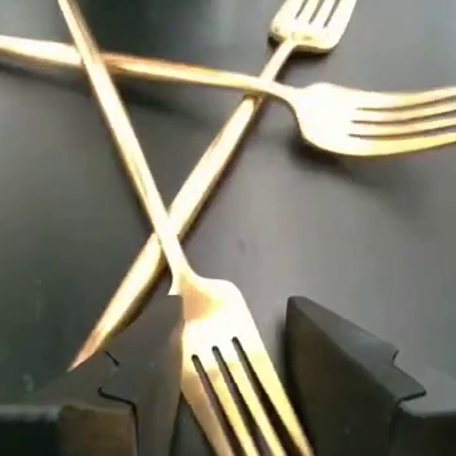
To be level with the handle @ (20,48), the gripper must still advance 0.082 m.
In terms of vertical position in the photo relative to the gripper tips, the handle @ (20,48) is further up.
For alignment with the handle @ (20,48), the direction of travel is left.
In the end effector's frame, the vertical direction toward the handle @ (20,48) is up.
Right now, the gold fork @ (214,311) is 0.006 m from the gripper tips.
